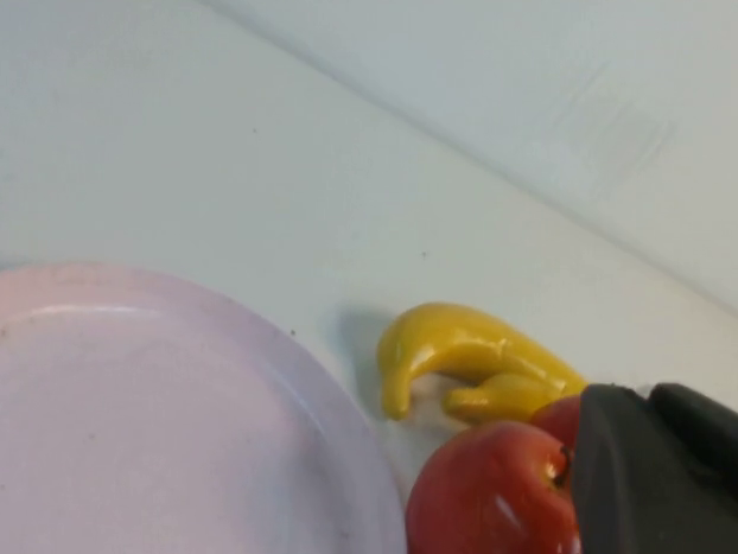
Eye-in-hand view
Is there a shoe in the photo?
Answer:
No, there is no shoe in the photo.
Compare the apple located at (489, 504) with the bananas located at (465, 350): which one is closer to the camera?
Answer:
The apple
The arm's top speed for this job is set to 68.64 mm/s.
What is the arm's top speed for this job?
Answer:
The arm's top speed is 68.64 mm/s.
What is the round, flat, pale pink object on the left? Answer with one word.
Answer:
Plate
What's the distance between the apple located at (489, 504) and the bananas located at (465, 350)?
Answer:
Approx. 0.140 meters
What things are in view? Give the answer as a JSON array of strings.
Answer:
["pink plate", "yellow bananas", "red apple", "dark gripper fingers"]
